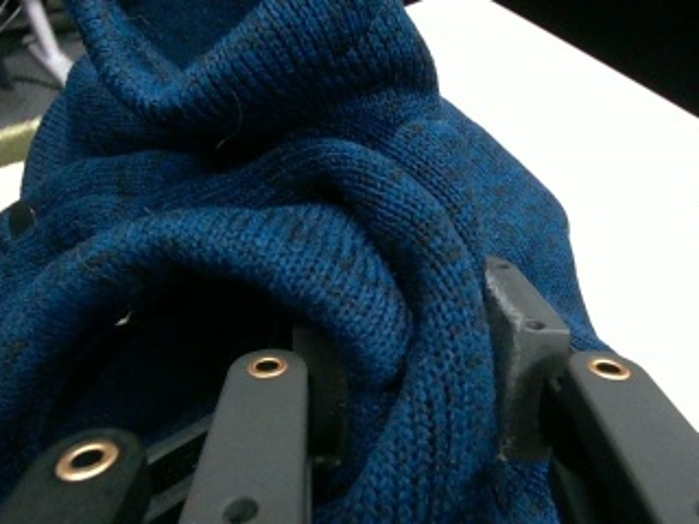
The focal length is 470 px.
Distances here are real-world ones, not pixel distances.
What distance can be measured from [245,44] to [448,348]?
0.198ft

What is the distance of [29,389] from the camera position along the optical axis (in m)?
0.083

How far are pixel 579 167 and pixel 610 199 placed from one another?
4.9 centimetres

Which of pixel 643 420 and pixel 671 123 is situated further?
pixel 671 123

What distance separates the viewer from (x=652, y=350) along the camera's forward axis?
1.201 ft

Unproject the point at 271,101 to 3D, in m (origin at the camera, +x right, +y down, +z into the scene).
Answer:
(-0.014, -0.029, 0.084)

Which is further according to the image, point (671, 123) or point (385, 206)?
point (671, 123)

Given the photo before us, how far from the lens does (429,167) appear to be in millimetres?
86

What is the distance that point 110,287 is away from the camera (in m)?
0.080

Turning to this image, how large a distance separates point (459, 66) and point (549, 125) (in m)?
0.133

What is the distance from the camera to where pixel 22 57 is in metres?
1.491

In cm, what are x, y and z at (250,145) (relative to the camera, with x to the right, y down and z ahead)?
(-1.9, -2.3, 9.3)

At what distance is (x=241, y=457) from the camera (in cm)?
5.6

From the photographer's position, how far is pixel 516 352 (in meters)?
0.078

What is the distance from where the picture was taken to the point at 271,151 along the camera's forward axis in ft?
0.295

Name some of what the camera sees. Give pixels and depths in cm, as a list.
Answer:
- dark blue knitted garment [265,219]: 8.1 cm

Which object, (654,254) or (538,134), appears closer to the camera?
(654,254)

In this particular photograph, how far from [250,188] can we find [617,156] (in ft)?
1.747
